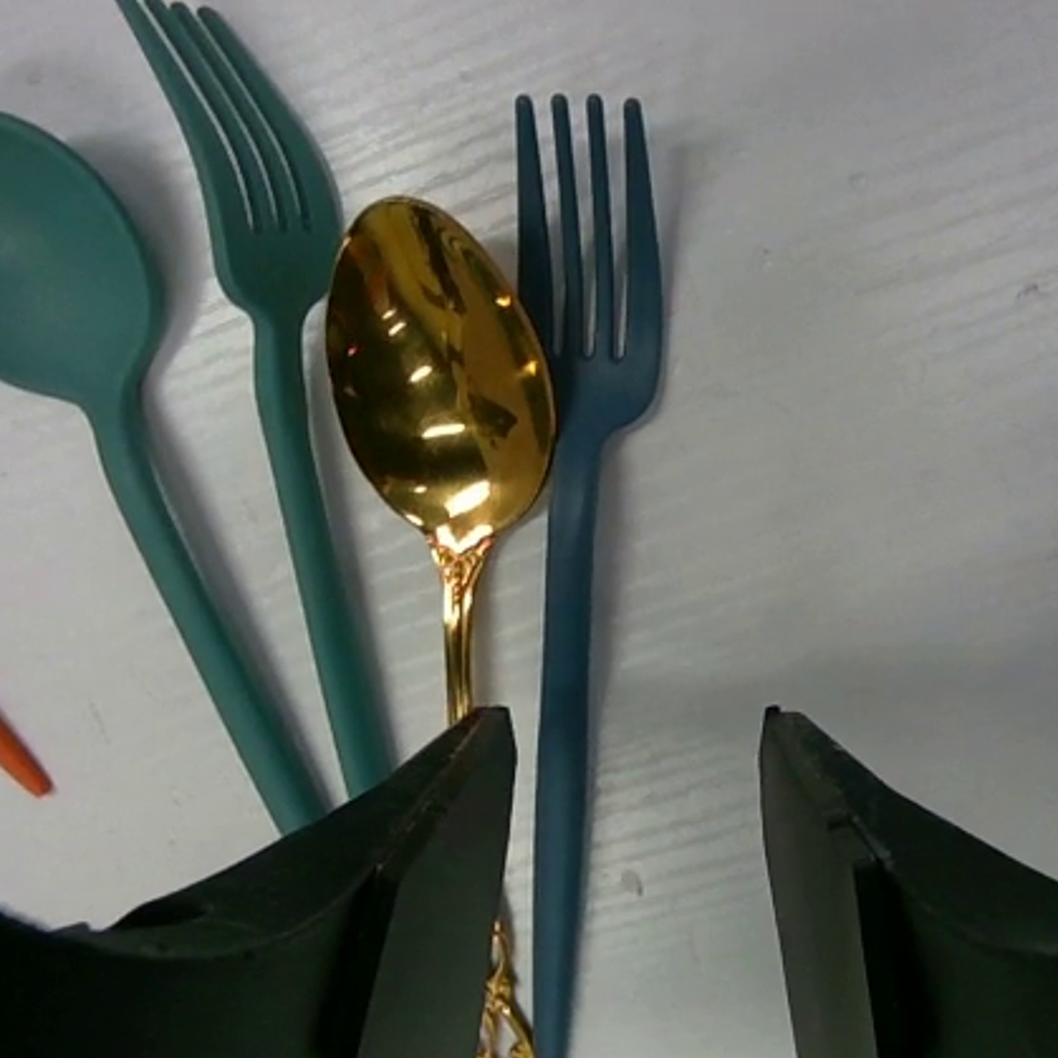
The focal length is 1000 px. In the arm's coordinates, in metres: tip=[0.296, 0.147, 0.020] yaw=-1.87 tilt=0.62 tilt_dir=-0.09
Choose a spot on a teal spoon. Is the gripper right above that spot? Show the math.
Teal spoon: pixel (23, 246)
Where the gripper would land: (650, 693)
Error right in the picture ≈ -0.093 m
Error up in the picture ≈ 0.073 m
Picture right, in the arm's axes = (cos(yaw), sin(yaw)) = (cos(-1.87), sin(-1.87)) = (-0.295, -0.956)
Picture up, in the arm's axes = (-sin(yaw), cos(yaw)) = (0.956, -0.295)
Move = error right * picture right + error up * picture up = -0.093 * (-0.295, -0.956) + 0.073 * (0.956, -0.295) = (0.097, 0.067) m
Goal = tip + move = (0.296, 0.147) + (0.097, 0.067) = (0.393, 0.214) m
Length of the move = sqrt(0.097^2 + 0.067^2) = 0.118 m
Lined up (within 0.02 m)? 0.118 >= 0.02, so no
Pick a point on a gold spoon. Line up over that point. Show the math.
Gold spoon: pixel (438, 372)
Where the gripper would land: (650, 693)
Error right in the picture ≈ -0.026 m
Error up in the picture ≈ 0.054 m
Picture right, in the arm's axes = (cos(yaw), sin(yaw)) = (cos(-1.87), sin(-1.87)) = (-0.295, -0.956)
Picture up, in the arm's axes = (-sin(yaw), cos(yaw)) = (0.956, -0.295)
Move = error right * picture right + error up * picture up = -0.026 * (-0.295, -0.956) + 0.054 * (0.956, -0.295) = (0.059, 0.009) m
Goal = tip + move = (0.296, 0.147) + (0.059, 0.009) = (0.355, 0.156) m
Length of the move = sqrt(0.059^2 + 0.009^2) = 0.060 m
Lined up already (within 0.02 m)? 0.060 >= 0.02, so no
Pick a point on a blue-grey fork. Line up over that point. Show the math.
Blue-grey fork: pixel (579, 448)
Where the gripper would land: (650, 693)
Error right in the picture ≈ -0.010 m
Error up in the picture ≈ 0.042 m
Picture right, in the arm's axes = (cos(yaw), sin(yaw)) = (cos(-1.87), sin(-1.87)) = (-0.295, -0.956)
Picture up, in the arm's axes = (-sin(yaw), cos(yaw)) = (0.956, -0.295)
Move = error right * picture right + error up * picture up = -0.010 * (-0.295, -0.956) + 0.042 * (0.956, -0.295) = (0.043, -0.003) m
Goal = tip + move = (0.296, 0.147) + (0.043, -0.003) = (0.339, 0.144) m
Length of the move = sqrt(0.043^2 + (-0.003)^2) = 0.043 m
Lined up already (within 0.02 m)? 0.043 >= 0.02, so no
